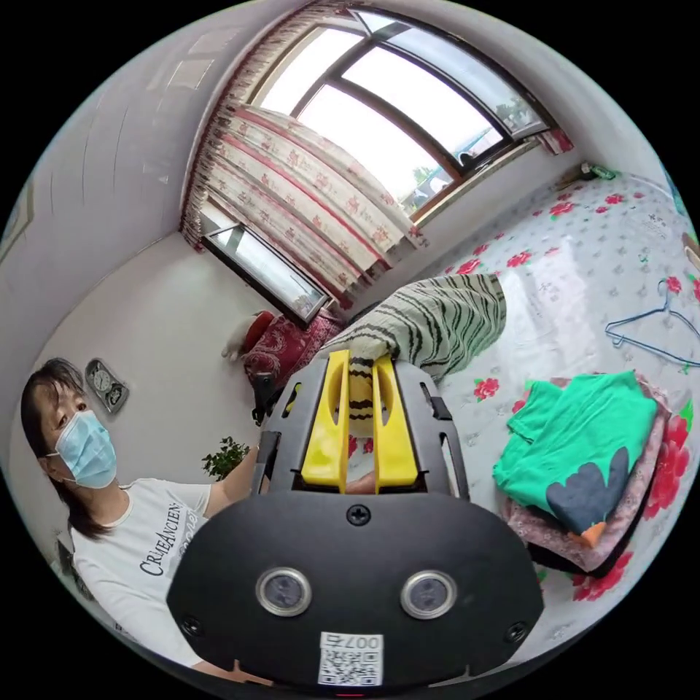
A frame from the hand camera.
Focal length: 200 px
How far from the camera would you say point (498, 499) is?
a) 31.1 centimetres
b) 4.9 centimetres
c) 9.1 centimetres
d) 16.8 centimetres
a)
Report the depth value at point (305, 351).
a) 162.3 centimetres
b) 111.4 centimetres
a)
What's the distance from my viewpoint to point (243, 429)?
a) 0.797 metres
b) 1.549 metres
b)
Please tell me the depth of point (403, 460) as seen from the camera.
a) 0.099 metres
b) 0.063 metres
b)
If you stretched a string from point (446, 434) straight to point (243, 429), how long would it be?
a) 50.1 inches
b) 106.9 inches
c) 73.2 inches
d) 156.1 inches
c)
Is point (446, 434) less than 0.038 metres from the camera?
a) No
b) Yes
a)
